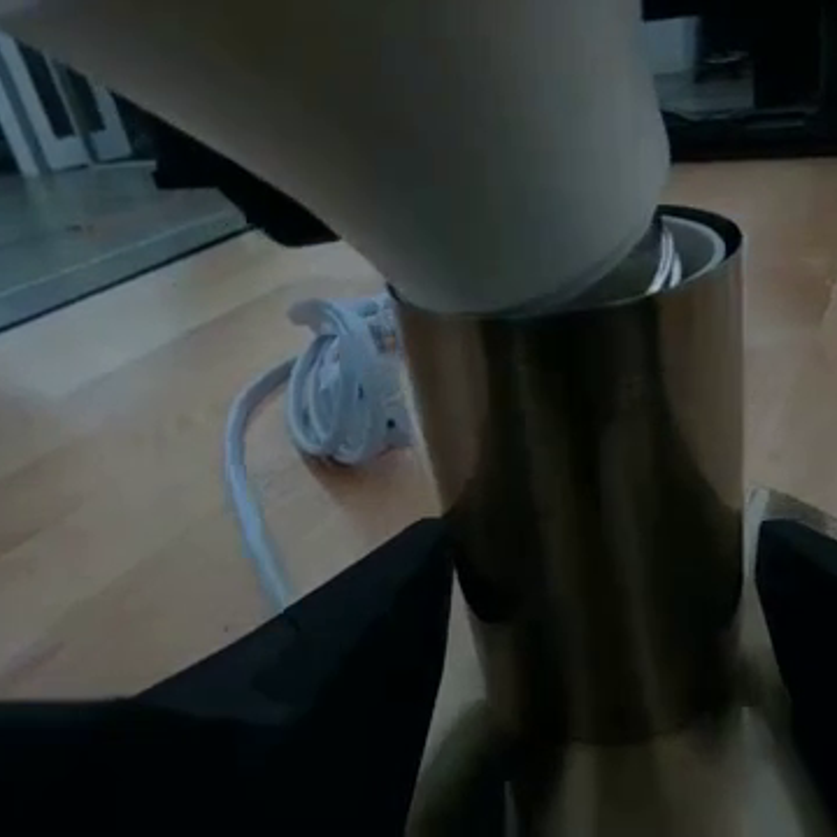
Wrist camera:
claw tip to the shiny metal tube at [584, 512] distance ... 2.5 cm
